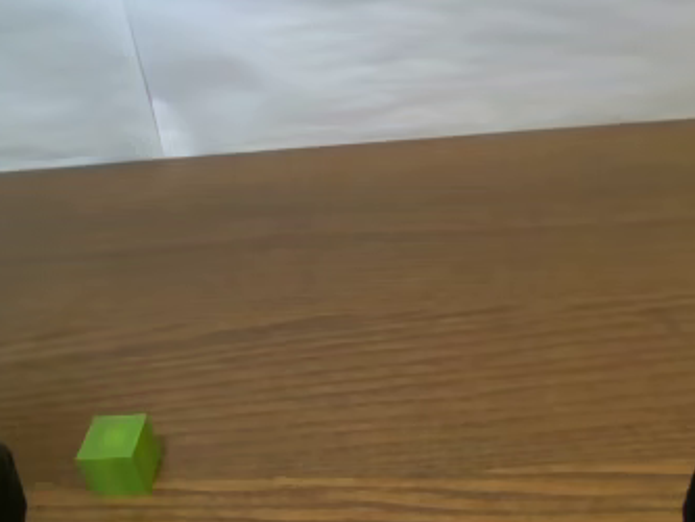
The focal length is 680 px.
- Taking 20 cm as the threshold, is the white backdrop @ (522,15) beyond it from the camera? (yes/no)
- yes
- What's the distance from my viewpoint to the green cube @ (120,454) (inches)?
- 12.0 in
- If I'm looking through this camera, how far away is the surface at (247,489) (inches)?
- 12.3 in
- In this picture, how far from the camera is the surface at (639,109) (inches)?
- 24.0 in
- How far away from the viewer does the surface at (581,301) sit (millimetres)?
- 403 mm
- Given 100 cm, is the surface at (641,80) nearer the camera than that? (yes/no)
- yes
